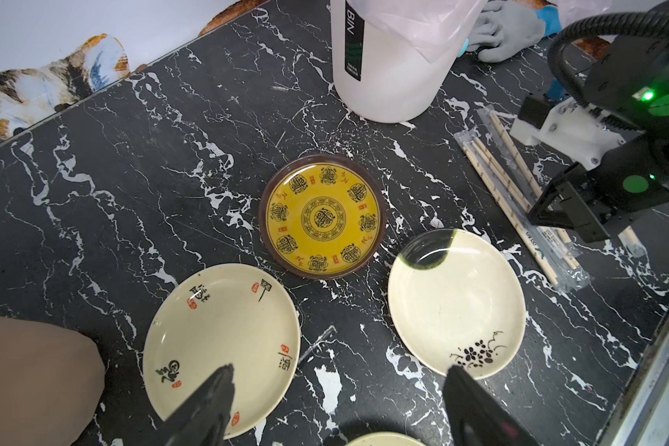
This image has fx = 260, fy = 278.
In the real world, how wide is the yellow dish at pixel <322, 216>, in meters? 0.147 m
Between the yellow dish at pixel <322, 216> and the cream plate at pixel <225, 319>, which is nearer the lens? the cream plate
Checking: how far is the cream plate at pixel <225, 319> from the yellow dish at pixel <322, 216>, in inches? 5.9 in
